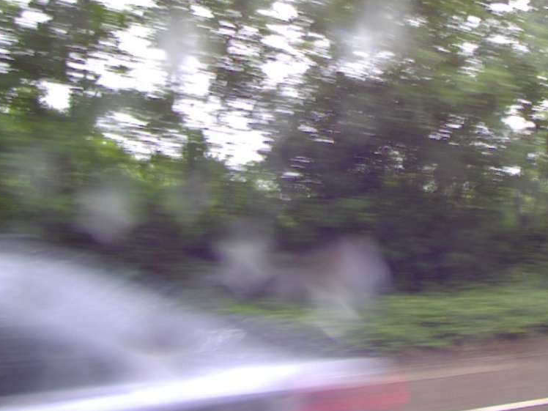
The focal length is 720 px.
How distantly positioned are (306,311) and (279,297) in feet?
0.38

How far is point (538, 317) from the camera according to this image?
7926mm

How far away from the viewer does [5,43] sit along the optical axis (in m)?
7.39

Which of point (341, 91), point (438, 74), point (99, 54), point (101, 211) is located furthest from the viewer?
point (99, 54)

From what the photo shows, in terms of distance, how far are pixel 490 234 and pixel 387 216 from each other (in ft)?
11.4

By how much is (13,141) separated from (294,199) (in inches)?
116

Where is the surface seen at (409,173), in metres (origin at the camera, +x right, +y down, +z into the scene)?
(2.00, -0.46, 10.51)

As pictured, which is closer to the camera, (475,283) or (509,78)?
(509,78)

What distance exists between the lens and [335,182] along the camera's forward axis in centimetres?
821

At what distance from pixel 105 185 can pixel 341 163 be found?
11.5 ft

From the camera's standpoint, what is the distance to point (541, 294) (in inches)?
334

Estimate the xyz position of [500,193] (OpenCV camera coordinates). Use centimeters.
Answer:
(333, -18, 1038)

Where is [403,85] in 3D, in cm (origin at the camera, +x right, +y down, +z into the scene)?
(135, -120, 745)

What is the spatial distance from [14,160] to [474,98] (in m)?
4.15

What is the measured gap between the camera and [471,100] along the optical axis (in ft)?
24.2

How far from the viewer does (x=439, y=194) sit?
9693 mm

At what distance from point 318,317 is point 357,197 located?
17.9 feet

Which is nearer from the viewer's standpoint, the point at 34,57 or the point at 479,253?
the point at 34,57

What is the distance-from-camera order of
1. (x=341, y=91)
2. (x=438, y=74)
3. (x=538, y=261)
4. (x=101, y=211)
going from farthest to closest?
(x=538, y=261) → (x=341, y=91) → (x=101, y=211) → (x=438, y=74)

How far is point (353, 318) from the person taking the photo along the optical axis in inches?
103

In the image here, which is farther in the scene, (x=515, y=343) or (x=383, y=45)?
(x=383, y=45)

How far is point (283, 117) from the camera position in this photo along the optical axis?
8922 millimetres

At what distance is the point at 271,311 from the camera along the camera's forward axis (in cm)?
251
